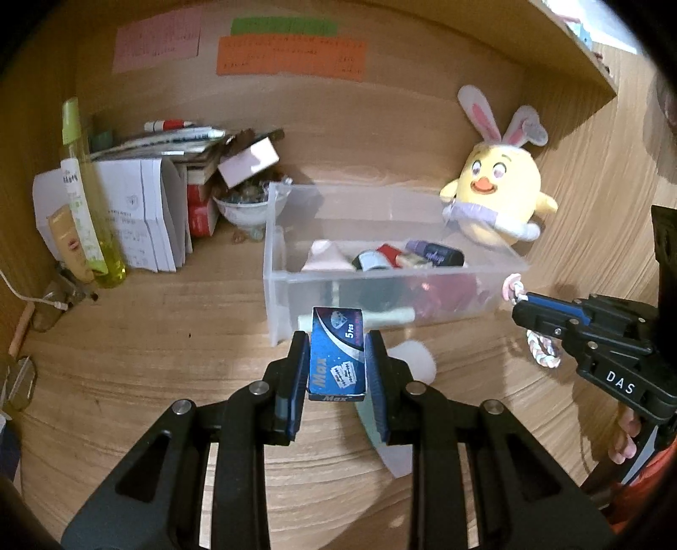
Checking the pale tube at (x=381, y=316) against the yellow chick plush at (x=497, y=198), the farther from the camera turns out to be the yellow chick plush.
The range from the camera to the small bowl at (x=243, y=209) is 29 centimetres.
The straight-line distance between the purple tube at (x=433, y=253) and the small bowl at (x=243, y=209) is 23 centimetres.
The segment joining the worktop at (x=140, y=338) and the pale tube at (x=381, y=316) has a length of 23 centimetres.
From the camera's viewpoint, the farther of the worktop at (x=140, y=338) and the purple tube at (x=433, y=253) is the purple tube.
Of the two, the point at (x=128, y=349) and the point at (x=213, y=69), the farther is the point at (x=213, y=69).
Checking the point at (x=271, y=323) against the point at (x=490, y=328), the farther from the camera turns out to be the point at (x=490, y=328).
